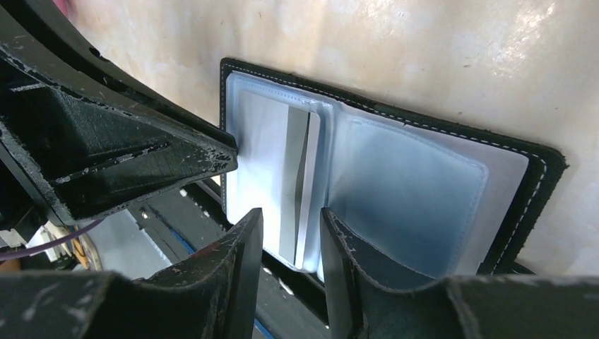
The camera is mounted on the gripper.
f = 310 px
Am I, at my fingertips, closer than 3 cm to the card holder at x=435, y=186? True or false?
False
